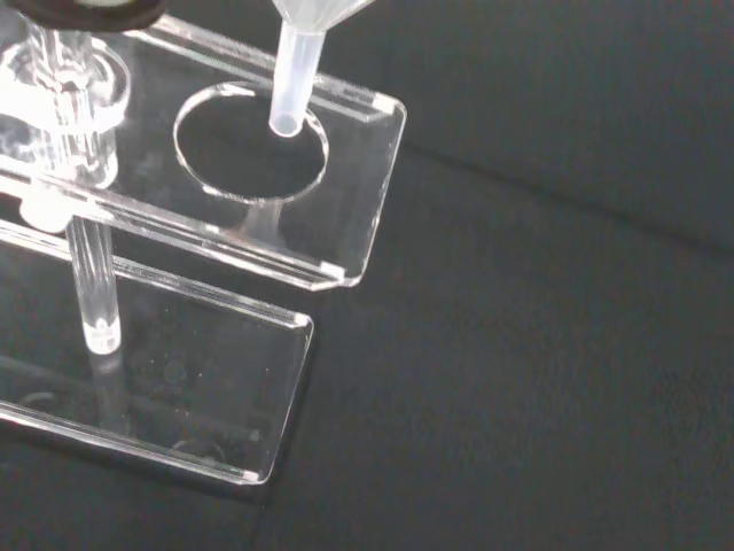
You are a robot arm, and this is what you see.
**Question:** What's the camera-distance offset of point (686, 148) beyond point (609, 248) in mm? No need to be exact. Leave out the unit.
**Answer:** 79

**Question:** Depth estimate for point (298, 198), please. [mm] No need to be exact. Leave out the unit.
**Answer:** 211

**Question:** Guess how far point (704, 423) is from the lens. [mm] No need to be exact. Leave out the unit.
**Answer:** 441

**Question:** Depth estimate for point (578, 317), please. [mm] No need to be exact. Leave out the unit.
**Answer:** 456

